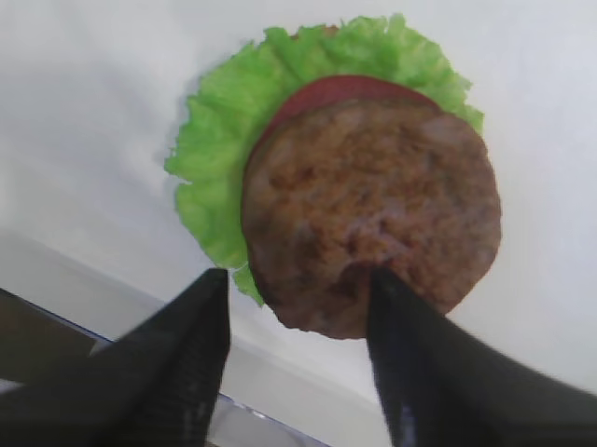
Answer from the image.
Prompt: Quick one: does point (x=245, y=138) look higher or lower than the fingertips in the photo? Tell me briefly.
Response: Point (x=245, y=138) is higher in the photo.

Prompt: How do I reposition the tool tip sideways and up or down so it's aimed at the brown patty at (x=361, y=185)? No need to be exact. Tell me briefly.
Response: Move 0.02 metres right and 0.02 metres up.

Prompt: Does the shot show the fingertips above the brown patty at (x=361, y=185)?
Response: No.

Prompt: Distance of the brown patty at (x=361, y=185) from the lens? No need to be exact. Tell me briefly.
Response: 0.15 metres from the camera.

